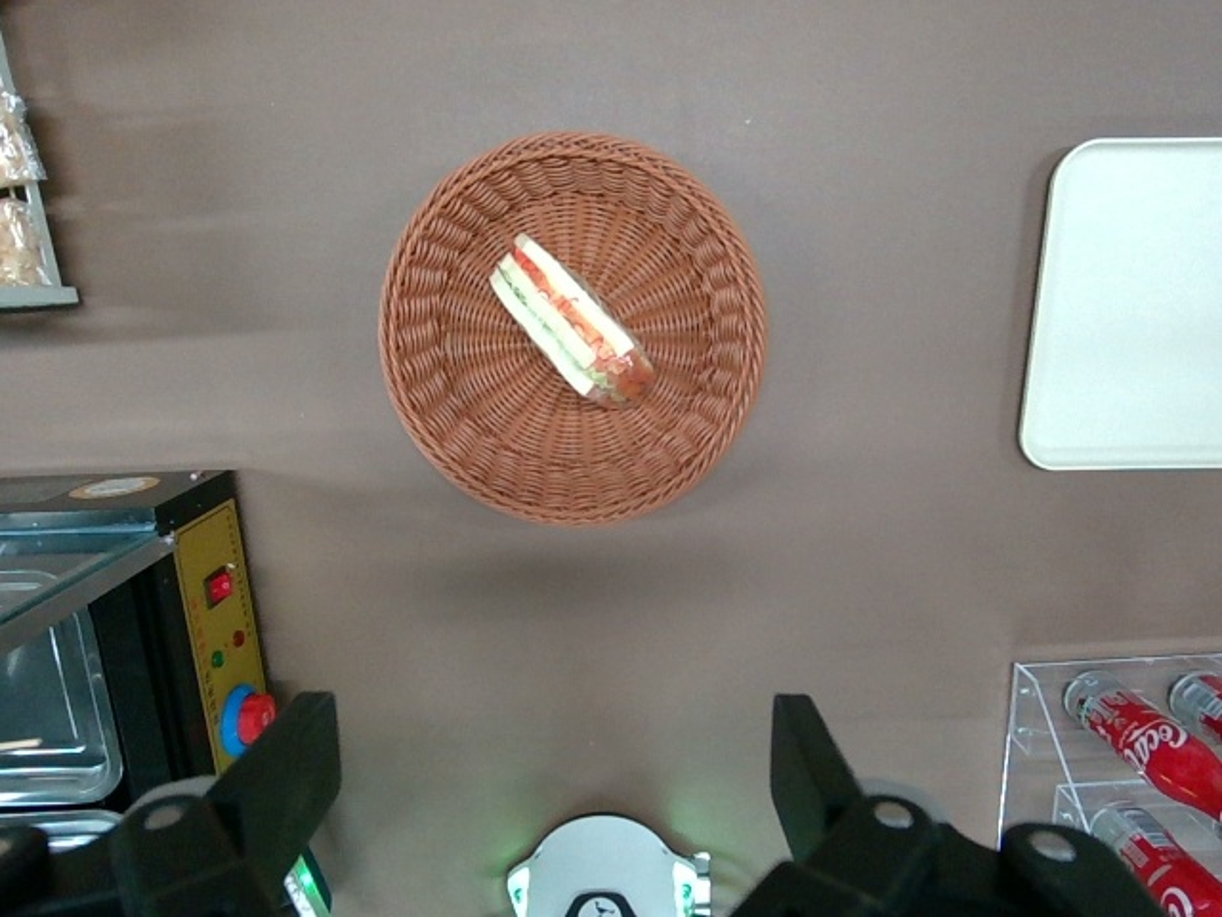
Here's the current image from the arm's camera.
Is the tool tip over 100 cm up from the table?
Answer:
no
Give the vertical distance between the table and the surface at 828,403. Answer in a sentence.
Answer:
Measured up from the table, the surface at 828,403 is at 0.0 cm.
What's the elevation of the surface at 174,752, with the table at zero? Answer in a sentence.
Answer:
Measured up from the table, the surface at 174,752 is at 13.0 cm.
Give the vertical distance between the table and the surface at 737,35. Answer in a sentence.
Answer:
The surface at 737,35 is 0.0 cm above the table.
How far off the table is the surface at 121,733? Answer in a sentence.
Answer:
Relative to the table, the height of the surface at 121,733 is 12.5 cm.
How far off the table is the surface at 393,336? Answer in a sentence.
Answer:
The surface at 393,336 is 5.1 cm above the table.
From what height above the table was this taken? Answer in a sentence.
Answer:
The lens's height over the table is 61.8 cm.
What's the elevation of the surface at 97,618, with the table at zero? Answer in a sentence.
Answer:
The surface at 97,618 is 13.1 cm above the table.
